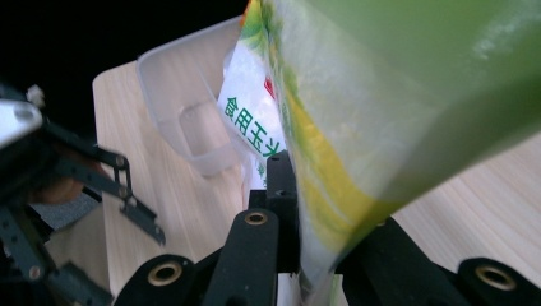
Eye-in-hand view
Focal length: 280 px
(1) Distance from camera to pixel (149, 194): does it exceed 67 centimetres?
Solution: No.
(2) Any idea how far pixel (69, 272) is from pixel (240, 235)?
Solution: 17.1 centimetres.
(3) Compute the depth of pixel (44, 153) in camera coordinates.
Solution: 17.8 centimetres.
(4) What's the depth of pixel (96, 262) in this frame?
Solution: 37.3 centimetres.
(5) For pixel (240, 235) and pixel (176, 43), whose distance to the camera is larger?
Solution: Pixel (176, 43).
(6) Can you tell how far pixel (540, 148) is from the camera?
Solution: 29.8 centimetres.
(7) Any idea how far pixel (149, 194) is from pixel (176, 43)?
Solution: 18.1 centimetres.
(8) What's the spatial distance between pixel (44, 153) and pixel (96, 262)?
Solution: 26.1 centimetres.
